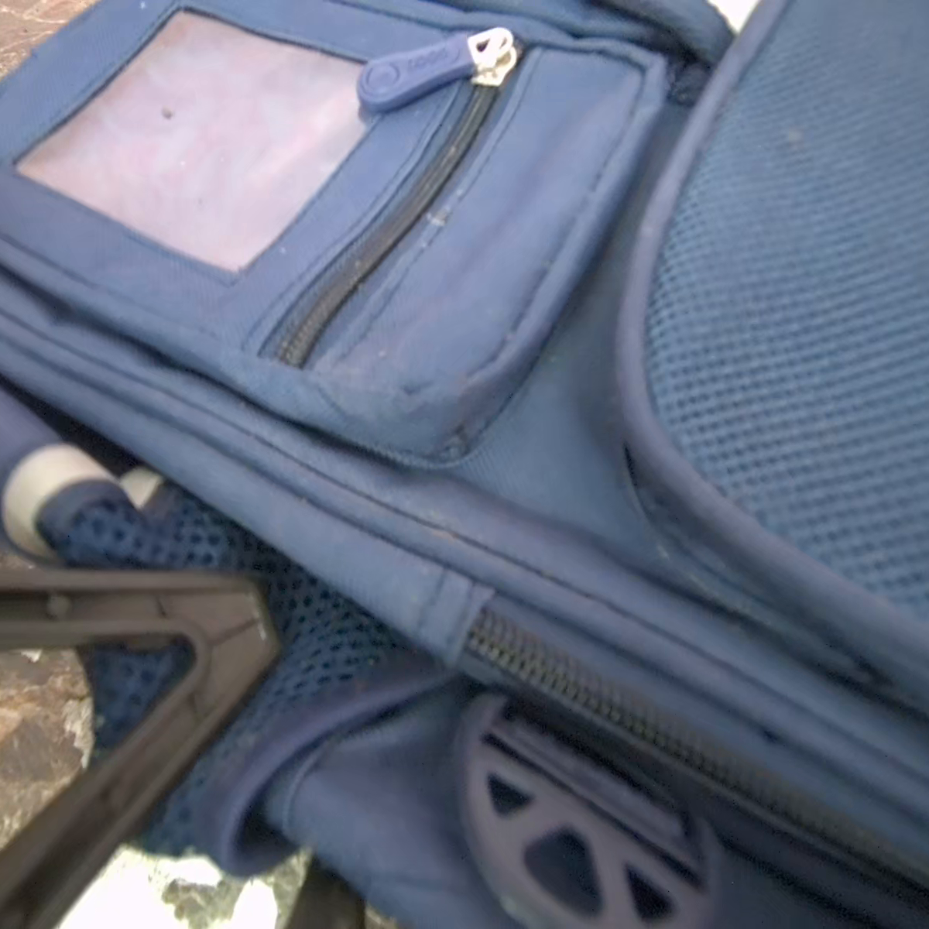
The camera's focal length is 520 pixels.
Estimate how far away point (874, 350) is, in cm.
8.1
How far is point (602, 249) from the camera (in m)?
0.099
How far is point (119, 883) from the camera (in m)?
0.129
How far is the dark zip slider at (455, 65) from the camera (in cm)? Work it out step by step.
Real size ≈ 4.2 cm
Edges: (358, 88), (516, 51)
Size in pixels = √((516 - 358)² + (88 - 51)²) = 162 px
Distance = focal length · real size / size in pixels = 520 · 4.2 / 162 = 13.5 cm
